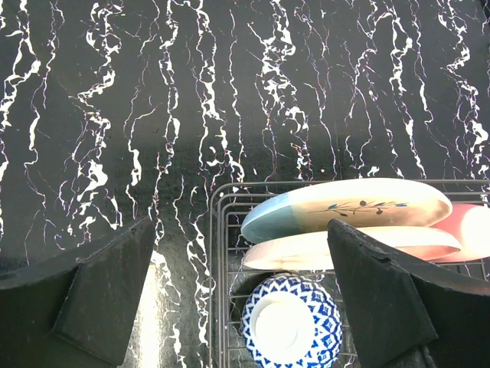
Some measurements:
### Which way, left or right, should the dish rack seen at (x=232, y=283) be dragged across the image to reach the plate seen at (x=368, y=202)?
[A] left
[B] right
[B]

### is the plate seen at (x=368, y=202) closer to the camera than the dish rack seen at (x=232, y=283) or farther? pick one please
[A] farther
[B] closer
[B]

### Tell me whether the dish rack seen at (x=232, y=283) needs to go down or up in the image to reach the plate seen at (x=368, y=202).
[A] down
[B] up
[B]

